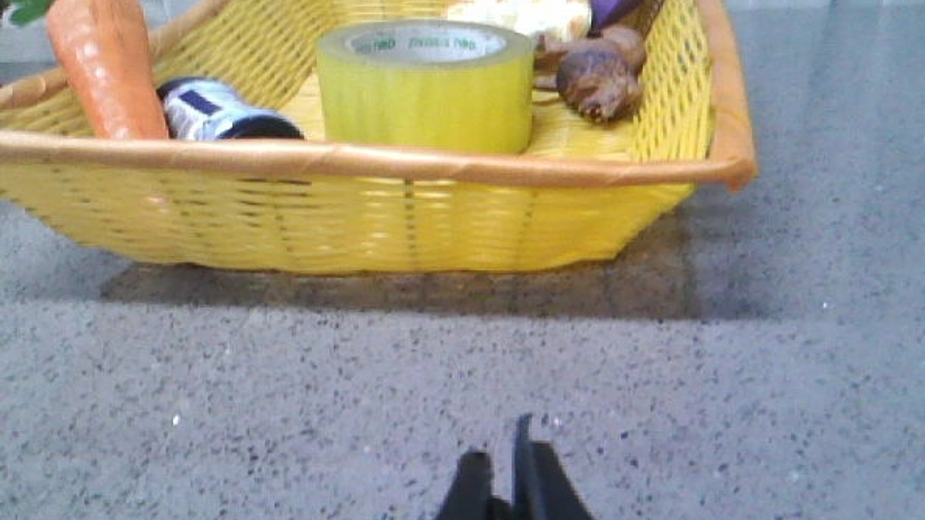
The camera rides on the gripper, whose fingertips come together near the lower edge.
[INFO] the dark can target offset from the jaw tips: Left by 12 cm, up by 3 cm, forward by 23 cm.
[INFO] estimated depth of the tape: 35 cm.
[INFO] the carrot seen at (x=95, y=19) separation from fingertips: 31 cm.
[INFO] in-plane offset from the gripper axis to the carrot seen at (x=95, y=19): Left by 17 cm, up by 7 cm.
